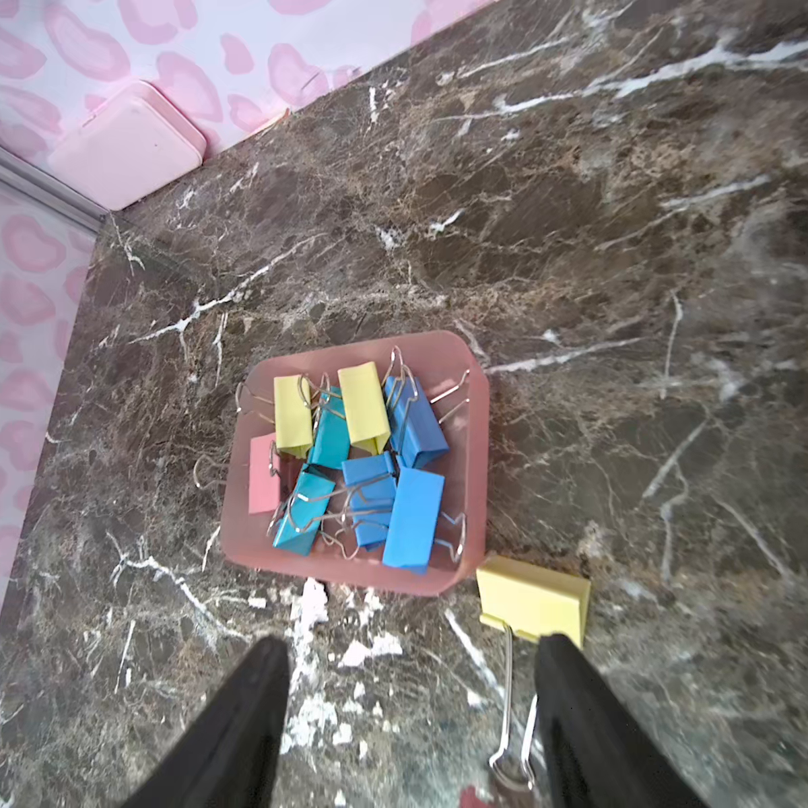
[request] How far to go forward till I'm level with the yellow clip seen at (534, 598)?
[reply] Around 9.2cm to go.
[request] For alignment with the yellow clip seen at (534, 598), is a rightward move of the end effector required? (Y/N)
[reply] Y.
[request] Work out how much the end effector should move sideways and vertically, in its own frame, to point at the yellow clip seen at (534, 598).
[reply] The gripper should go 6.0cm to the right and 8.5cm down.
